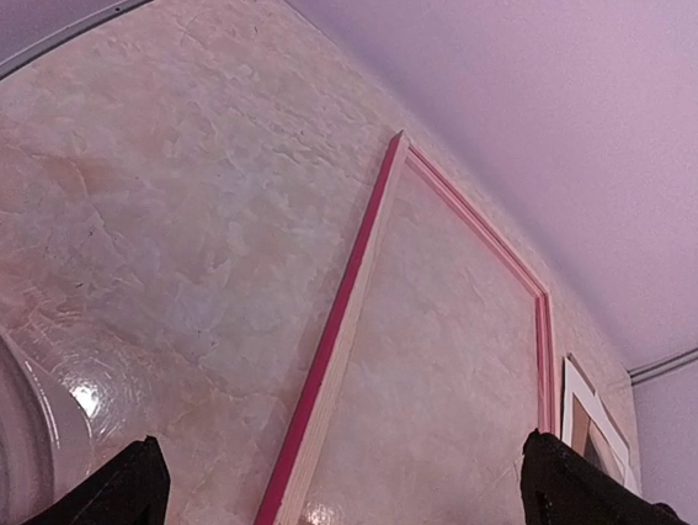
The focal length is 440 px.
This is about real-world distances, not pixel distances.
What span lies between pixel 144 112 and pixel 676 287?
90.9 cm

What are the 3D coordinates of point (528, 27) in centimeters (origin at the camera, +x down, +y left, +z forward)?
(-29.7, -23.2, 46.8)

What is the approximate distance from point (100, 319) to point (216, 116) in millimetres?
191

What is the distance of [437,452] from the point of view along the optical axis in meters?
0.33

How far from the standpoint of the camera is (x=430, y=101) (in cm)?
57.7

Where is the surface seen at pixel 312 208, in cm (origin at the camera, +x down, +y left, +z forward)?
(-4.3, 3.0, 35.1)

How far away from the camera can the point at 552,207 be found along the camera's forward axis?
0.65 meters

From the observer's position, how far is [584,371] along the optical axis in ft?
2.07

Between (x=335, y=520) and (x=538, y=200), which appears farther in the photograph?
(x=538, y=200)

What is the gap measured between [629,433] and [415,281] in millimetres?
683

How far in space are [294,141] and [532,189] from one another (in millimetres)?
425

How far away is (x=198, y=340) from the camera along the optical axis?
0.24 metres

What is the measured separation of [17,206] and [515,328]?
1.681 feet

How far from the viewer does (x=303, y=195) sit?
350mm

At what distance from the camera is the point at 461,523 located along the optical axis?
12.13 inches

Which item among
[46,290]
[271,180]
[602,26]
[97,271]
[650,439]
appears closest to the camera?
[46,290]

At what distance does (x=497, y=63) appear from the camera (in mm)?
513

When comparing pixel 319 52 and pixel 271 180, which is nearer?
pixel 271 180

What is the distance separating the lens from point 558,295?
676 millimetres

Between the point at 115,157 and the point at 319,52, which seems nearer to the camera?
the point at 115,157

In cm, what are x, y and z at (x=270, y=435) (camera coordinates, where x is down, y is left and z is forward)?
(10.2, 4.6, 24.1)

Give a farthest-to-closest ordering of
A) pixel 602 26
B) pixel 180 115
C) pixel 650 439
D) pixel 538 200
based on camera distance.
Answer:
pixel 650 439, pixel 538 200, pixel 602 26, pixel 180 115

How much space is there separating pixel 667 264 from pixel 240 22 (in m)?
0.80
